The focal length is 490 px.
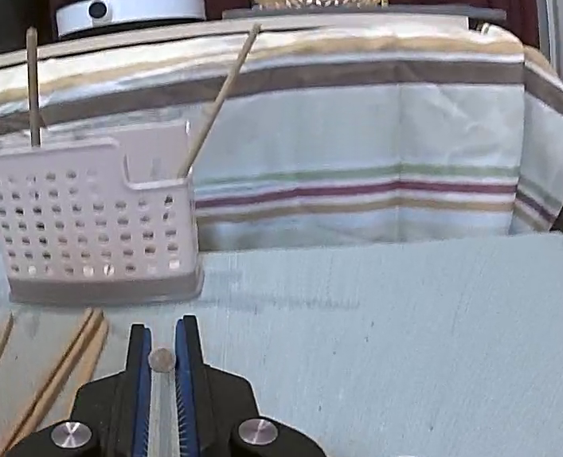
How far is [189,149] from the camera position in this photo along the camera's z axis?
41.6 cm

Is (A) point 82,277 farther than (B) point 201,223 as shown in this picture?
No

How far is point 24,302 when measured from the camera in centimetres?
40.0

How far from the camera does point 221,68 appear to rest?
0.540 m

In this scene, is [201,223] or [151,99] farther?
[201,223]

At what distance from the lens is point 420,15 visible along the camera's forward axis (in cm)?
59.7

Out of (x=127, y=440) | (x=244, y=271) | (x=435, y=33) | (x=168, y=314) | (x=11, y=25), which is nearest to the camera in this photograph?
(x=127, y=440)

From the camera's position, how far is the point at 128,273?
1.307 feet

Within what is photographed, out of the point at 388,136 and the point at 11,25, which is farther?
the point at 11,25

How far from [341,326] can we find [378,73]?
316 mm

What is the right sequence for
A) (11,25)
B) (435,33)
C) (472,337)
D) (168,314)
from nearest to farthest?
1. (472,337)
2. (168,314)
3. (435,33)
4. (11,25)

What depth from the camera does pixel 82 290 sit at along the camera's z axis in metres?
0.398

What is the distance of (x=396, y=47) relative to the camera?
0.538 m

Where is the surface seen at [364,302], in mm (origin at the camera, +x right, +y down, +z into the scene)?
(70, 60, 399)

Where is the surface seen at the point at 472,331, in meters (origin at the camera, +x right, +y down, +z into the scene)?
(0.148, 0.076, 0.344)

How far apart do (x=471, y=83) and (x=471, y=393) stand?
0.388 metres

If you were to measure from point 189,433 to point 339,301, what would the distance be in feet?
1.068

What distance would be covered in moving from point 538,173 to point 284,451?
1.960ft

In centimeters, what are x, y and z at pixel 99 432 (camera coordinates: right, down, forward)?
(-3.2, 3.8, 7.9)

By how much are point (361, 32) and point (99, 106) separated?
1.090 ft

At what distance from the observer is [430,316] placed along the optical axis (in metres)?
0.370

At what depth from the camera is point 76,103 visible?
54.7cm

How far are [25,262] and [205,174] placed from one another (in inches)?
9.96
